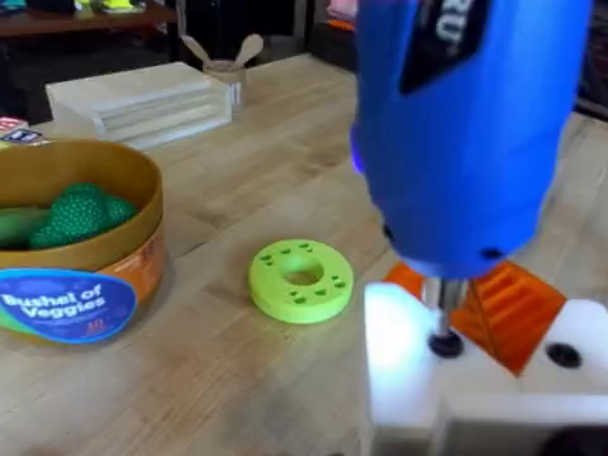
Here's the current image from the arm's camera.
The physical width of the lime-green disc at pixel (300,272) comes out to 8.4 centimetres.
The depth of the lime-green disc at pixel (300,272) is 40.8 centimetres.
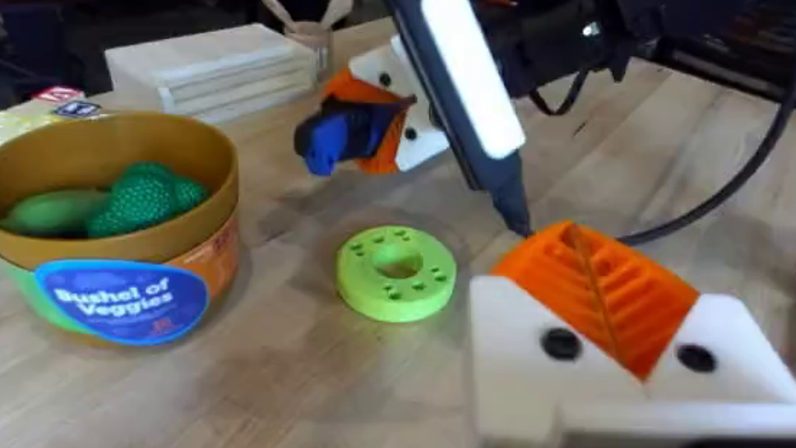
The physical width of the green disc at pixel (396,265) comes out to 8.5 centimetres.
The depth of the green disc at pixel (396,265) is 40.6 centimetres.
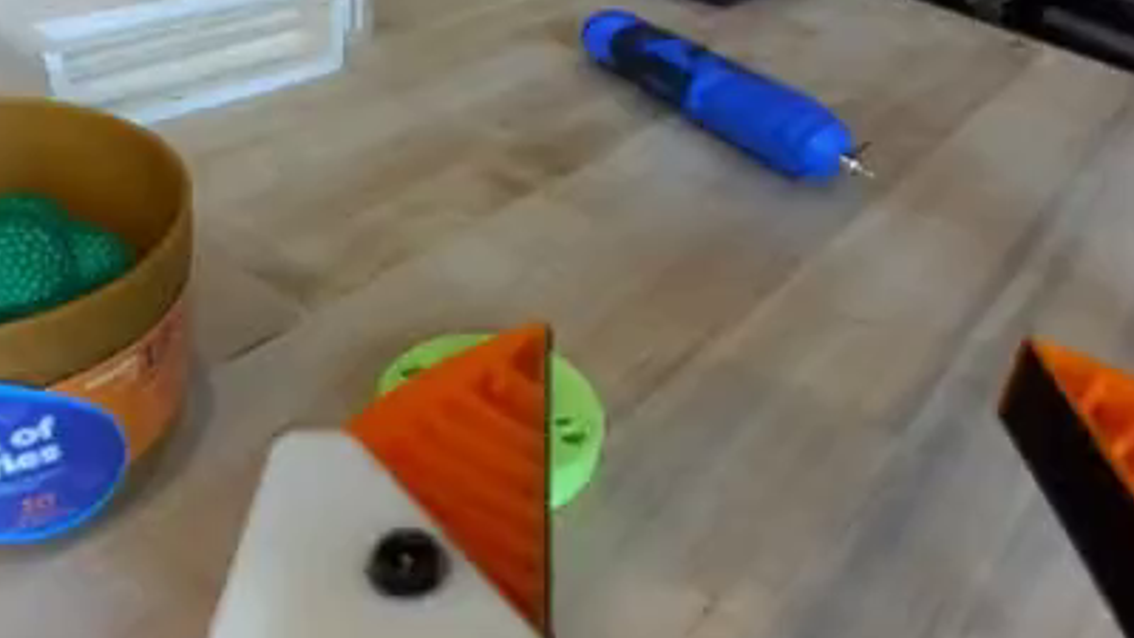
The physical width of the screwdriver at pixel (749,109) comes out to 4.2 centimetres.
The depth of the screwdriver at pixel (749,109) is 61.2 centimetres.
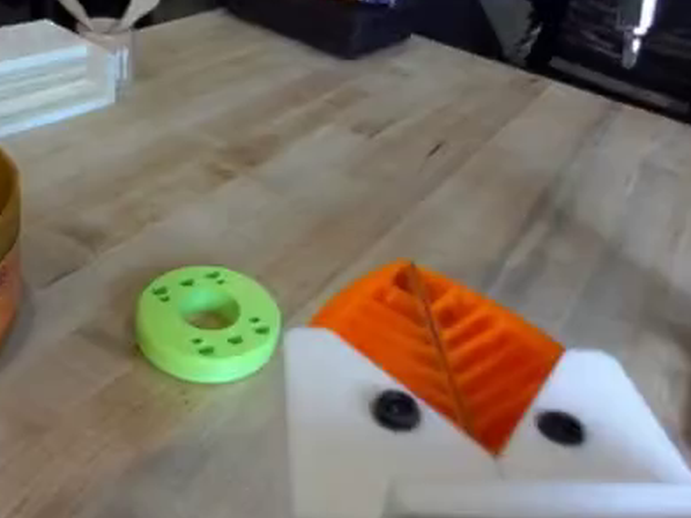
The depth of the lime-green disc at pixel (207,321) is 40.5 centimetres.
